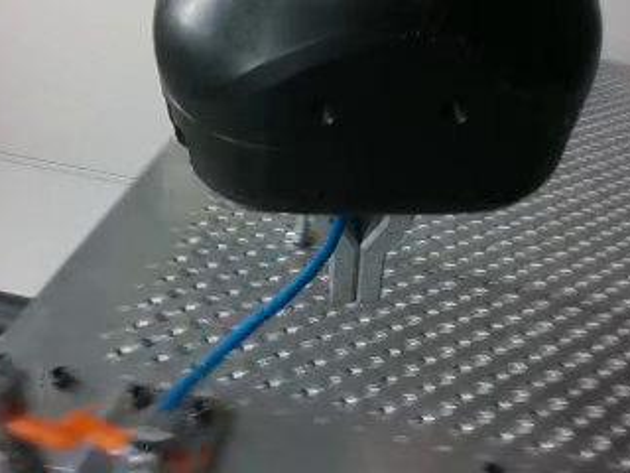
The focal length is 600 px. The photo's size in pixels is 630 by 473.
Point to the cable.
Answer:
(260, 320)

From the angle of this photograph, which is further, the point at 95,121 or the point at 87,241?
the point at 95,121

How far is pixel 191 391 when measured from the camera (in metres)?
0.296

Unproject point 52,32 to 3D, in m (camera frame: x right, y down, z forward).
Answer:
(-0.611, -0.473, 1.406)

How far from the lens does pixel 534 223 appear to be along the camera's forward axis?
46.2cm

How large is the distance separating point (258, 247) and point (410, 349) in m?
0.123

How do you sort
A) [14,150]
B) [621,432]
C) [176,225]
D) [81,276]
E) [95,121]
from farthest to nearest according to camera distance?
[14,150], [95,121], [176,225], [81,276], [621,432]

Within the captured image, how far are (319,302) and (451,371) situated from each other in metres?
0.087

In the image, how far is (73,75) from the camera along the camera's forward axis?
146.1 centimetres

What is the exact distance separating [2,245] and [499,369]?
133.3cm

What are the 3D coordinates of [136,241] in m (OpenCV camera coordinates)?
(-0.115, 0.003, 0.386)

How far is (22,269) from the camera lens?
1.326 m

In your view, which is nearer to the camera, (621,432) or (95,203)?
(621,432)

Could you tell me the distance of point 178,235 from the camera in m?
0.396

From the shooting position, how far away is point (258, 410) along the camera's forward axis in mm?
293

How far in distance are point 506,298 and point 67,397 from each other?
0.877 feet

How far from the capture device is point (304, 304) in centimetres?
35.9

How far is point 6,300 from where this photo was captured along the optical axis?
0.371 meters
